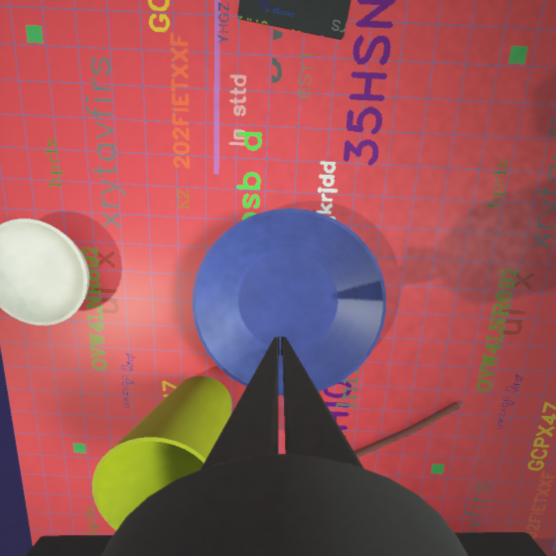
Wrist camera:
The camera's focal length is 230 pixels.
1. How far are the fingers' ends from the cup? (in centimeters) Format: JSON
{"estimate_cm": 16.3}
2. How much space is there between your fingertips and the plate @ (290,296)? (in centimeters) Format: JSON
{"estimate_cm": 6.0}
3. Distance of the bowl @ (40,273) from the gripper fingertips? (in centimeters) Format: JSON
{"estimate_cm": 23.6}
4. how much the gripper must go left-right, up-down and front-back for touching the spot at (78,447)? (in centimeters) Format: JSON Use signs: + is right and down and forward.
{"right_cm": -22.0, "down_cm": 15.7, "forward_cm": 5.7}
5. Which way, and how far, should the hand shift sideways to be centered on the spot at (234,133)? (in centimeters) Format: JSON Count right as positive.
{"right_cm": -3.9}
6. Give me the side offset to the spot at (420,451), measured from the fingertips. (in centimeters) Format: JSON Positive means right.
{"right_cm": 15.1}
7. What is the projected distance from the fingertips to the spot at (234,133) along the approach direction? (in centimeters) Format: JSON
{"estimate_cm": 6.7}
8. By how much should the gripper move forward to bring its tips level with the spot at (420,451)? (in centimeters) Format: JSON
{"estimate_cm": 5.2}
